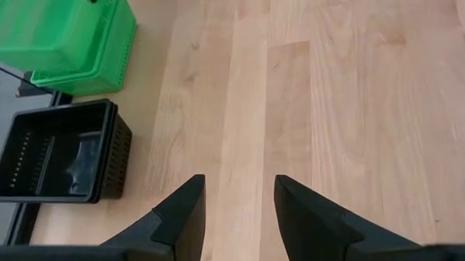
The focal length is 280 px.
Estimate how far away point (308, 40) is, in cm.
32.1
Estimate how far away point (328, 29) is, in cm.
31.7
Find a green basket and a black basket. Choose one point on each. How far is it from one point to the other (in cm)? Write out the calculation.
Green basket: pixel (38, 29), depth: about 39.6 cm
Black basket: pixel (63, 160), depth: about 37.5 cm
Gap across the image: about 19.1 cm
Depth gap = 39.6 - 37.5 = 2.1 cm
Distance = sqrt(gap across the image^2 + depth gap^2) = sqrt(19.1^2 + 2.1^2) = 19.2 cm
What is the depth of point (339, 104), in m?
0.282
